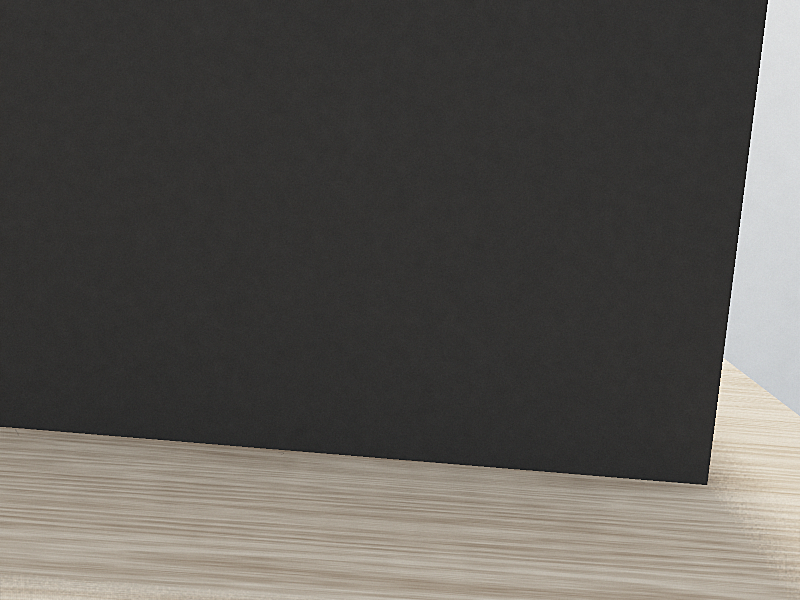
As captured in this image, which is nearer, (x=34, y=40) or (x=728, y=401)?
(x=34, y=40)

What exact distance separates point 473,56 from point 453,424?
0.383 feet

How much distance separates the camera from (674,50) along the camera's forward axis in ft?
1.368

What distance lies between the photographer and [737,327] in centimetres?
278.8

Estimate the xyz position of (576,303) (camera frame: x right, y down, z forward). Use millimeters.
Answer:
(56, 1, 429)

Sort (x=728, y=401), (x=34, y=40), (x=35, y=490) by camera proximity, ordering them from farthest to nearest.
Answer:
(x=728, y=401), (x=34, y=40), (x=35, y=490)

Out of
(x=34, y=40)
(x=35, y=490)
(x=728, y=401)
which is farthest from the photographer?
(x=728, y=401)

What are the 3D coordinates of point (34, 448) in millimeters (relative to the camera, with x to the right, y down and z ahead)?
(-112, 46, 414)

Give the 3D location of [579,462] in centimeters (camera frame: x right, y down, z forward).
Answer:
(5.8, 5.3, 43.7)

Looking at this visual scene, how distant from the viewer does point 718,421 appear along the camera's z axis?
53.1cm

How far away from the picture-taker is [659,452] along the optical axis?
1.433ft

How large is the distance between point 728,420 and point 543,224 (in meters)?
0.155

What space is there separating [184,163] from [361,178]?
0.055m

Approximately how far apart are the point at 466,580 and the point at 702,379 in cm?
13.5

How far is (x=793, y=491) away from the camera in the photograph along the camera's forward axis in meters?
0.440

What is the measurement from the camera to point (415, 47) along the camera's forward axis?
0.417 m

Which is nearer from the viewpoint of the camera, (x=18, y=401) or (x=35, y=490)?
(x=35, y=490)

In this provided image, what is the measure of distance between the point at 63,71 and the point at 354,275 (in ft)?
0.361

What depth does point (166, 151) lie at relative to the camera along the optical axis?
0.421m

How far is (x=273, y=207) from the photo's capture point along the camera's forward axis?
42.4cm

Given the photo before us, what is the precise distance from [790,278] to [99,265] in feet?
8.174

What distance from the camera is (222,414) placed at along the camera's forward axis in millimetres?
435
